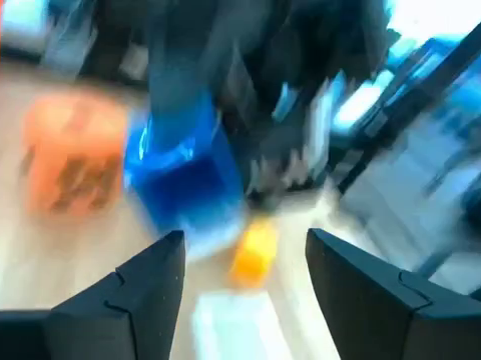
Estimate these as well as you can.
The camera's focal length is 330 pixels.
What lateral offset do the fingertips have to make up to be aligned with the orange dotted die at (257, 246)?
right: 27 millimetres

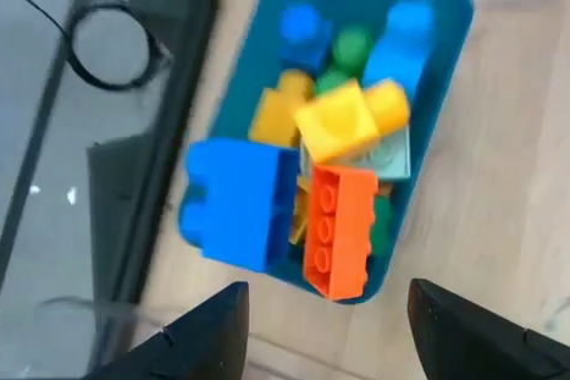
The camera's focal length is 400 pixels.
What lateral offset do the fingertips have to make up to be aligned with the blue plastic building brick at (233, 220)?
left: 39 millimetres

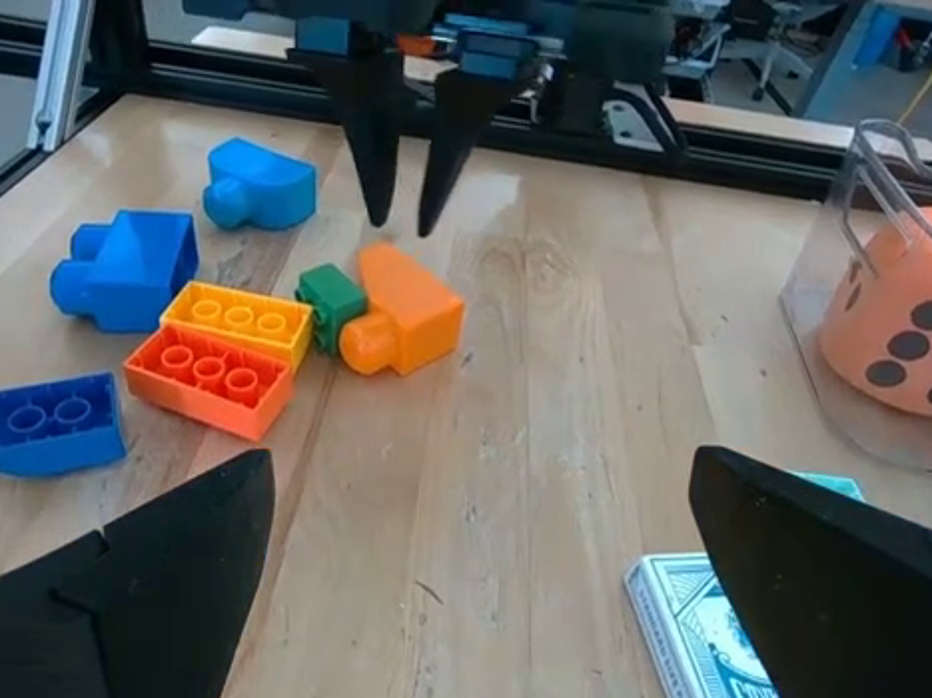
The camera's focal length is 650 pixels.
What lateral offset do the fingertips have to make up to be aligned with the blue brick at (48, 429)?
left: 152 millimetres

